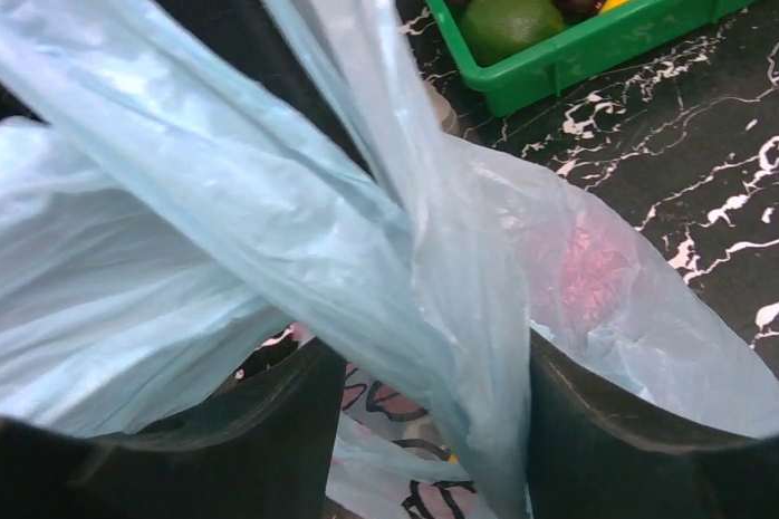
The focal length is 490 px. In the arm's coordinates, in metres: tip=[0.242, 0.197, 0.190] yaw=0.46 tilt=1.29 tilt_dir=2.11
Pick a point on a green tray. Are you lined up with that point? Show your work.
Green tray: pixel (615, 36)
Spot straight below the gripper: (427, 334)
Error right in the picture ~ 0.104 m
Error up in the picture ~ 0.241 m
Picture right, in the arm's axes = (cos(yaw), sin(yaw)) = (cos(0.46), sin(0.46)) = (0.896, 0.444)
Picture up, in the arm's axes = (-sin(yaw), cos(yaw)) = (-0.444, 0.896)
Move = error right * picture right + error up * picture up = 0.104 * (0.896, 0.444) + 0.241 * (-0.444, 0.896) = (-0.014, 0.262) m
Goal = tip + move = (0.242, 0.197) + (-0.014, 0.262) = (0.228, 0.459) m
Length of the move = sqrt((-0.014)**2 + 0.262**2) = 0.262 m
Lined up (within 0.02 m)? 0.262 >= 0.02, so no
